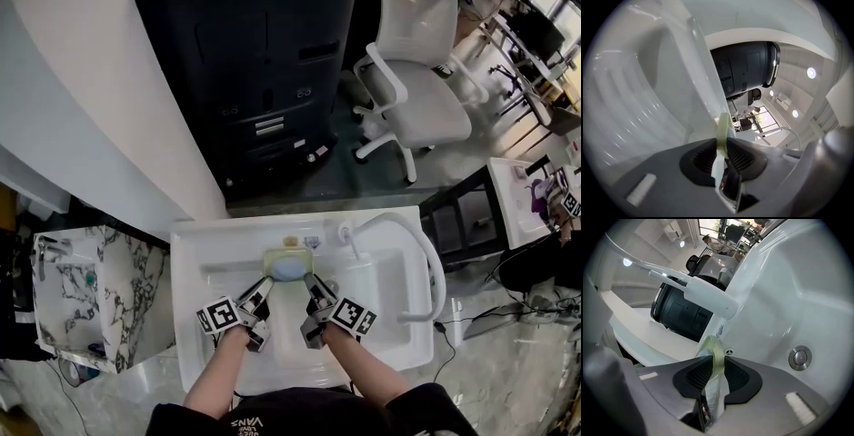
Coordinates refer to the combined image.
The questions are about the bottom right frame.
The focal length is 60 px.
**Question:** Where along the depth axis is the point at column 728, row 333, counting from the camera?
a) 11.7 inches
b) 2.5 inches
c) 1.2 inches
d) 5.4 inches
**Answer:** d)

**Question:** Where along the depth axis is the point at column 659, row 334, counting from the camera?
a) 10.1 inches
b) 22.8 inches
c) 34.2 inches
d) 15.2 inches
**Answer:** d)

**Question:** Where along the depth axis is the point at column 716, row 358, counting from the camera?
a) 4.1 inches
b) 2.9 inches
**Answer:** a)

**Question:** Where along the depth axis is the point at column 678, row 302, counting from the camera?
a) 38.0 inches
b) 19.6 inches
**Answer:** b)

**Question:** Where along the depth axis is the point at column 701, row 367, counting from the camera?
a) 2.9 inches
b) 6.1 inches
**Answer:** a)

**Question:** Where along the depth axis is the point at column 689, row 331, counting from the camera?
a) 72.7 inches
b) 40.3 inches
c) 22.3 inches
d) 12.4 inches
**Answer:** c)

